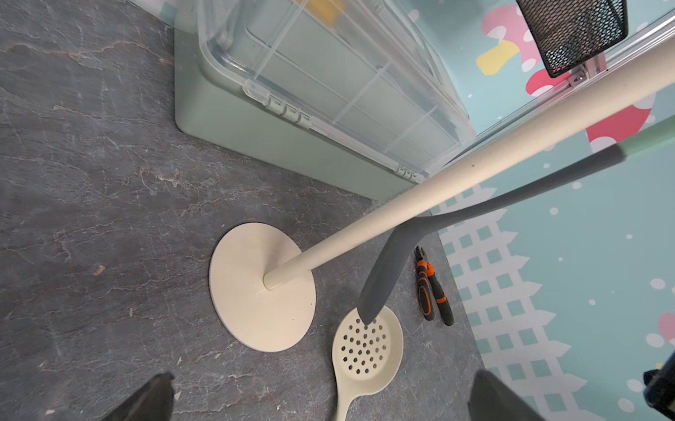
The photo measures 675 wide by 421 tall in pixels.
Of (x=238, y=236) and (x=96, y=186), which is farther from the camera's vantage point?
(x=238, y=236)

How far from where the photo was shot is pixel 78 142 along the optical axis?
0.25 meters

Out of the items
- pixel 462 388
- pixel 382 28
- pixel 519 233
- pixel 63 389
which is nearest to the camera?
pixel 63 389

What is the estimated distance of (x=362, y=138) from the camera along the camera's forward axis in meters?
0.41

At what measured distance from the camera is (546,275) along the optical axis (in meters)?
0.68

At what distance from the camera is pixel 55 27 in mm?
281

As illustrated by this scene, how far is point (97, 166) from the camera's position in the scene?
0.834 feet

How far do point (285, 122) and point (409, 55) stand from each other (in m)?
0.15

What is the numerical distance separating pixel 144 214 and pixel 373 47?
268 millimetres

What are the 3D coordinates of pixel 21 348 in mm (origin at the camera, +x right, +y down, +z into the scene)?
(-201, 82, 173)

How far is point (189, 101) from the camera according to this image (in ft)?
0.98

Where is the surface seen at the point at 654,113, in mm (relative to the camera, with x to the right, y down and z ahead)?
(628, -178, 633)

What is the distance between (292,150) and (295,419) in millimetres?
288

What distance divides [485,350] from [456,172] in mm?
686

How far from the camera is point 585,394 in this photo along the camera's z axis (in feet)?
1.94

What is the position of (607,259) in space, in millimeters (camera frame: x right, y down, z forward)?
(538, 93, 620)

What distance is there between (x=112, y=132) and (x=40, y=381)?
0.664 ft

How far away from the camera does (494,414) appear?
3.27 inches

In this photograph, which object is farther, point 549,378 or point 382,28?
point 549,378

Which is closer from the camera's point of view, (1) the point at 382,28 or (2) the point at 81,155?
(2) the point at 81,155

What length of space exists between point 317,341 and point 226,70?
0.29m

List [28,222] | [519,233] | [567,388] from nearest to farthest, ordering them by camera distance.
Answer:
[28,222] < [567,388] < [519,233]

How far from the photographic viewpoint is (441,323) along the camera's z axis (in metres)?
0.59
